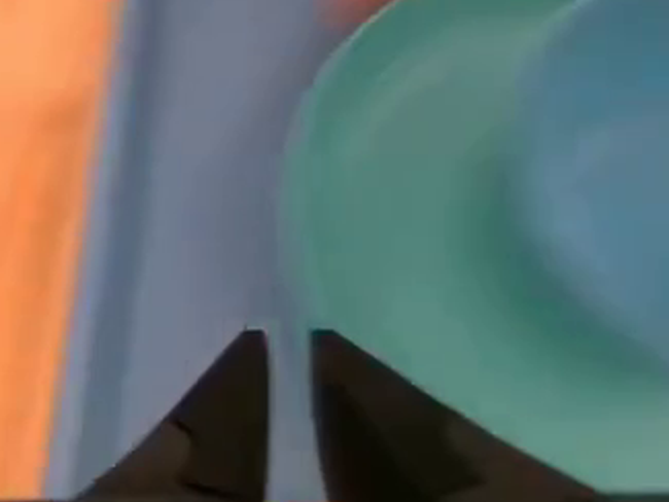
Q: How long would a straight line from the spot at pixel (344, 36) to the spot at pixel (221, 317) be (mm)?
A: 148
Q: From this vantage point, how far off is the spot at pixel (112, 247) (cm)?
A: 23.8
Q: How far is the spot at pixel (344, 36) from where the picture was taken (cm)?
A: 31.5
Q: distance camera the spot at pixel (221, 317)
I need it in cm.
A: 25.7
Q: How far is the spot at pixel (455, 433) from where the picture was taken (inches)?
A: 2.9
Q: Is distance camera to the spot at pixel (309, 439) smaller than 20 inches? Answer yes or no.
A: yes
